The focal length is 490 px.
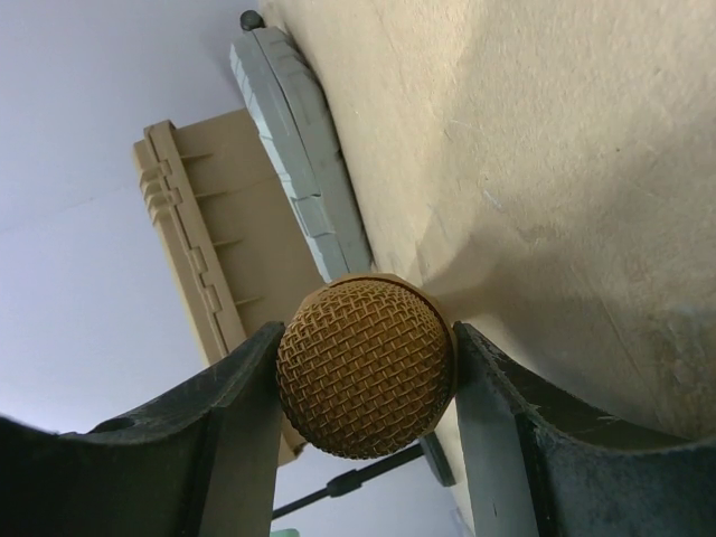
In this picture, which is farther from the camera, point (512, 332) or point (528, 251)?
point (512, 332)

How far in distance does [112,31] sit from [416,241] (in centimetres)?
51.1

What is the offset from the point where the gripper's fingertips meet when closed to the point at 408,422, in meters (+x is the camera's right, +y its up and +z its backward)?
(0.009, -0.010, 0.027)

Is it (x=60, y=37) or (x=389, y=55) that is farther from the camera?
(x=60, y=37)

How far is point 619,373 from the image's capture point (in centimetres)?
8.5

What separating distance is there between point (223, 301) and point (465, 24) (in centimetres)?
49.8

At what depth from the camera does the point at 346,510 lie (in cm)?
80.1

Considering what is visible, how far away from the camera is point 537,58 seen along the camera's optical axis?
0.072 metres

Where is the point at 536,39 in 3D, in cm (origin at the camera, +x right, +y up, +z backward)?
(2.6, 3.4, -7.1)

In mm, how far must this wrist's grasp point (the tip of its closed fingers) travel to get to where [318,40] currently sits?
186

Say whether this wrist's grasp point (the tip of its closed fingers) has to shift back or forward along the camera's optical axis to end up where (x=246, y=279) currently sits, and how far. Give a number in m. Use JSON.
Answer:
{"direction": "forward", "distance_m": 0.422}

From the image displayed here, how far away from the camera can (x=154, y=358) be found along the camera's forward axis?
847mm

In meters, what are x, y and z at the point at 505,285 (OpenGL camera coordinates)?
(0.039, -0.005, -0.127)

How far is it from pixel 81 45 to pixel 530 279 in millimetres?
616

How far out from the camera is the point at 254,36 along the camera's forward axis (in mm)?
363

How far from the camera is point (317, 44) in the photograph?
0.267 m

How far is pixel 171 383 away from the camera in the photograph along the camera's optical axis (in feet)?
2.759

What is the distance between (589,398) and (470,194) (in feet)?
0.186

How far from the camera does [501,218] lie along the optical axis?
0.111 m

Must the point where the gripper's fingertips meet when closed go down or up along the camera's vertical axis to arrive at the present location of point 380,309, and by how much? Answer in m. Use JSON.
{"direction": "up", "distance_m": 0.018}

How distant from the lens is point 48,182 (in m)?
0.783

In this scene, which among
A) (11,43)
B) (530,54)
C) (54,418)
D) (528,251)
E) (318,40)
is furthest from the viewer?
(54,418)

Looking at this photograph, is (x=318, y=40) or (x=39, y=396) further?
(x=39, y=396)

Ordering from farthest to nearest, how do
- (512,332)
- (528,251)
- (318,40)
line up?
1. (318,40)
2. (512,332)
3. (528,251)

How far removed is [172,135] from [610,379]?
616 millimetres

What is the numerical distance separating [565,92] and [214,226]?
552 millimetres

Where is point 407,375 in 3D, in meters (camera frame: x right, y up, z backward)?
(0.012, -0.027, -0.120)
